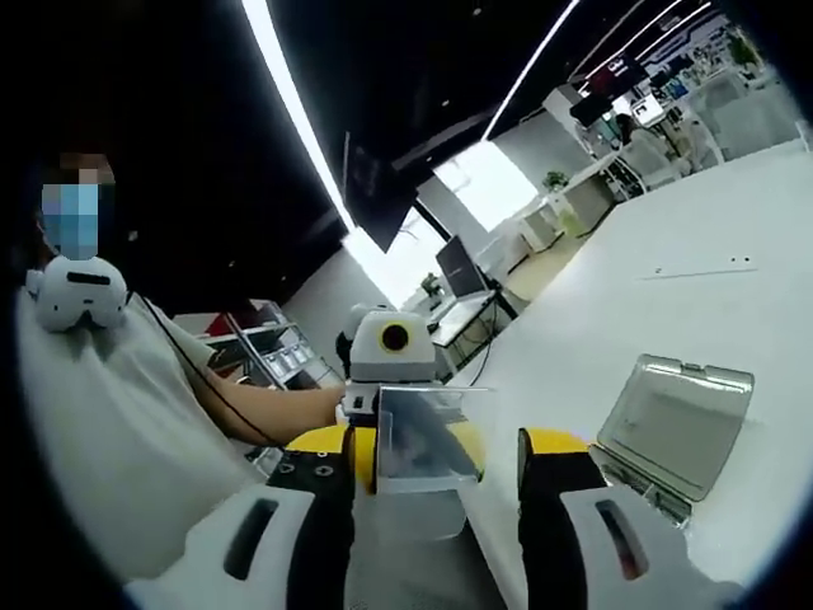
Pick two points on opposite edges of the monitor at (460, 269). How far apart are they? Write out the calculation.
Actual span ≈ 21.9 cm
Edges: (447, 243), (472, 293)
Span in the image = sqrt((472 - 447)^2 + (293 - 243)^2) = 56 px
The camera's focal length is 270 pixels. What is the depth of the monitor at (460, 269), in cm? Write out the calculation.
Depth = focal length * actual span / span in the image = 270 * 21.9 / 56 = 105.6 cm
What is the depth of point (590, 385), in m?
0.374
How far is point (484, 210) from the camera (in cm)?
462.7
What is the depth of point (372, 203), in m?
0.986
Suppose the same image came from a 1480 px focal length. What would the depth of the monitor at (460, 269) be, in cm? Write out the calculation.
Depth = focal length * actual span / span in the image = 1480 * 21.9 / 56 = 578.8 cm
